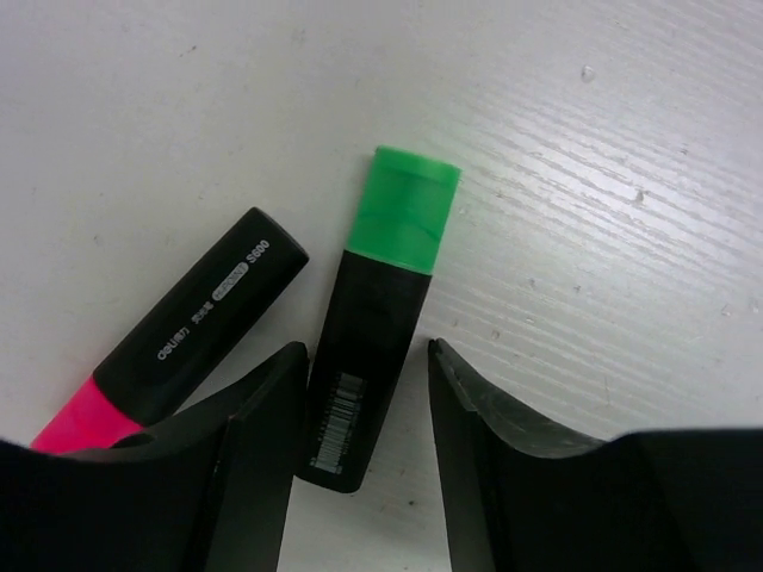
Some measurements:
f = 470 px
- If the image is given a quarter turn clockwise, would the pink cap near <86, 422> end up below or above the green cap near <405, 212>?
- above
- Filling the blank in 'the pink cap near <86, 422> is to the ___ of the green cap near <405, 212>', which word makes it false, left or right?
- right
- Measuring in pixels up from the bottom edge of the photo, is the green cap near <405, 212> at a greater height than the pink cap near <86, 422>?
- yes
